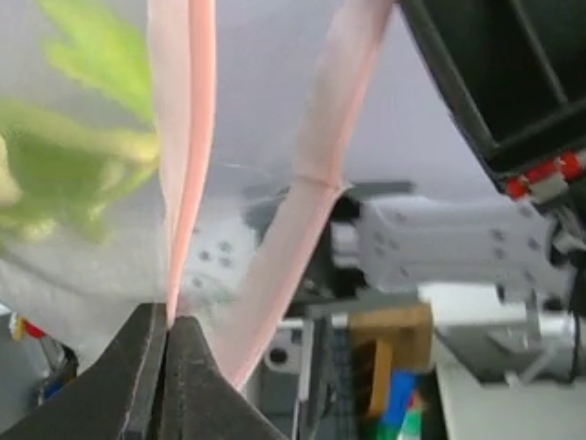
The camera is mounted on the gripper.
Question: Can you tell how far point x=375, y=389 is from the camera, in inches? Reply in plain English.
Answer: The camera is separated from point x=375, y=389 by 101.0 inches.

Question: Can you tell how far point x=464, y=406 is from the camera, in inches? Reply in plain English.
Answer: The camera is separated from point x=464, y=406 by 114.4 inches.

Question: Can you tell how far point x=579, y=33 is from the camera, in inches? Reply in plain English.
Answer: The camera is separated from point x=579, y=33 by 8.0 inches.

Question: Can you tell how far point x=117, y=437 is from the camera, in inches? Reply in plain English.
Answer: The camera is separated from point x=117, y=437 by 3.1 inches.

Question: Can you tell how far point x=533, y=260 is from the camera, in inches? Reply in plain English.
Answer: The camera is separated from point x=533, y=260 by 15.4 inches.

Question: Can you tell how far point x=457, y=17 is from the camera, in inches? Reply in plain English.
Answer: The camera is separated from point x=457, y=17 by 7.9 inches.

